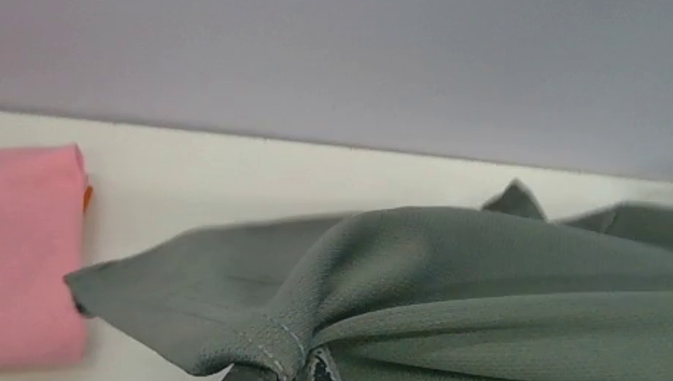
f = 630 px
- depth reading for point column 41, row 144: 64.7 cm
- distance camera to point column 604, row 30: 61.8 cm
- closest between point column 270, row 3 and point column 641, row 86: point column 270, row 3
